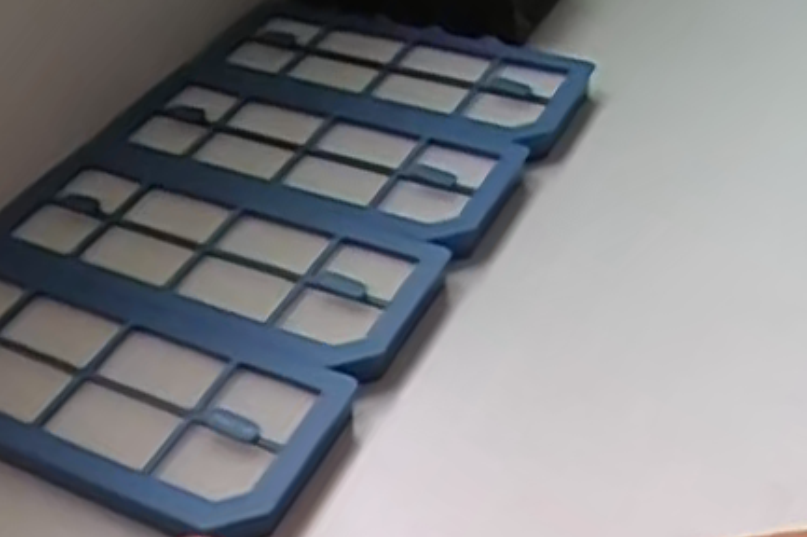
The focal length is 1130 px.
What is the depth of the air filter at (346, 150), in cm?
57.1
